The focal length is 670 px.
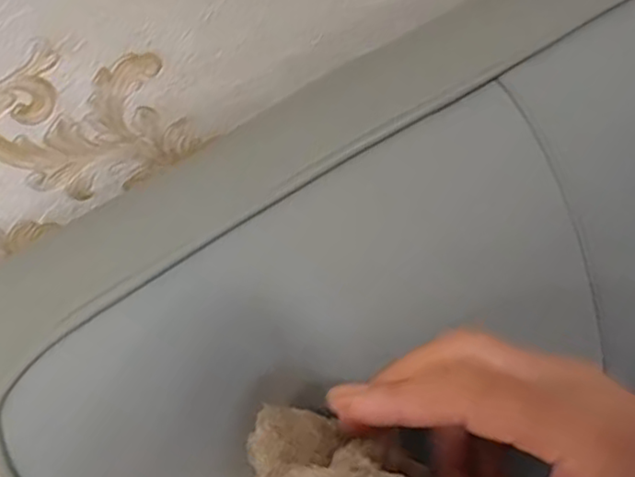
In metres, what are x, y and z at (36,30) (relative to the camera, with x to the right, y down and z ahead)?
(-0.113, -0.085, 0.286)

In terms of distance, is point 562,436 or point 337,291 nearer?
point 562,436

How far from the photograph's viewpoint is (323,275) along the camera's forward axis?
283 mm

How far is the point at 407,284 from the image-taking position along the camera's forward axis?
28.9 cm

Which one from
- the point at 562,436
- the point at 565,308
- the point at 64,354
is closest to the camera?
the point at 562,436

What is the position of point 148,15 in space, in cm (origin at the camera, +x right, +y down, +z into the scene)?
(-7.4, -10.0, 30.9)

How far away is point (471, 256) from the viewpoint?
29.3cm

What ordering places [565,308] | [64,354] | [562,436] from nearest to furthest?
[562,436], [64,354], [565,308]

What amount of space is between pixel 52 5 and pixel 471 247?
0.200m

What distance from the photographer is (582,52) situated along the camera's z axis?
1.006 ft

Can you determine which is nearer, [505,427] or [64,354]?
[505,427]

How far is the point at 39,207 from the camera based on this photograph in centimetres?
35.1

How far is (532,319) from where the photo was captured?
297 millimetres

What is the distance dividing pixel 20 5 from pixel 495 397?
9.16 inches

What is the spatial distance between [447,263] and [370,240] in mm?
36

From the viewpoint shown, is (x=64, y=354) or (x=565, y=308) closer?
(x=64, y=354)

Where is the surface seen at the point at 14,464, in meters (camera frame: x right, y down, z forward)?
(-0.122, 0.092, 0.291)

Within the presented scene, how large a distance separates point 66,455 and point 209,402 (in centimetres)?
6.2

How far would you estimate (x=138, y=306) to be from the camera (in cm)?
27.4

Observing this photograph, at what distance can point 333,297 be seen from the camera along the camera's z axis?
28.3 cm

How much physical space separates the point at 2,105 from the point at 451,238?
0.660ft

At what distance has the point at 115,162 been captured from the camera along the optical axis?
1.176ft

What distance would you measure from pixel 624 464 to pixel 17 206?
0.292m
